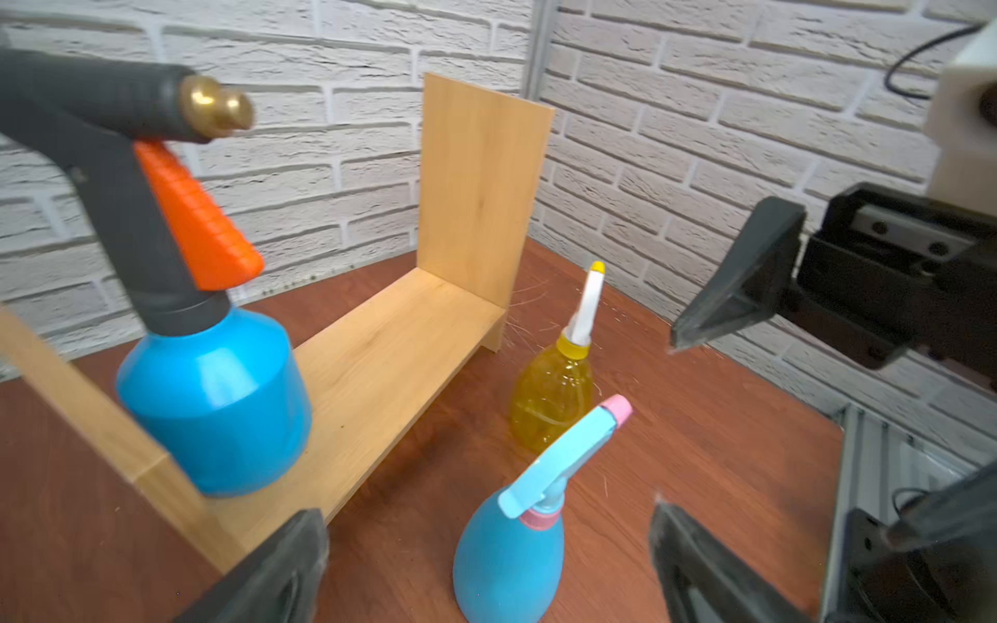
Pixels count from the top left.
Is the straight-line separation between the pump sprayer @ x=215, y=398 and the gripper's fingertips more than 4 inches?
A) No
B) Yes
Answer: B
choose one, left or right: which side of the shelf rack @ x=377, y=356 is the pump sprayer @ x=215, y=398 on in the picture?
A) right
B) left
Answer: B
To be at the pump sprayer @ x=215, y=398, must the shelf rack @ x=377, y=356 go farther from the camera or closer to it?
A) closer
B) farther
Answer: A
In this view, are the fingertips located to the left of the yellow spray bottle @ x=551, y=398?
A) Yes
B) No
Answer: A
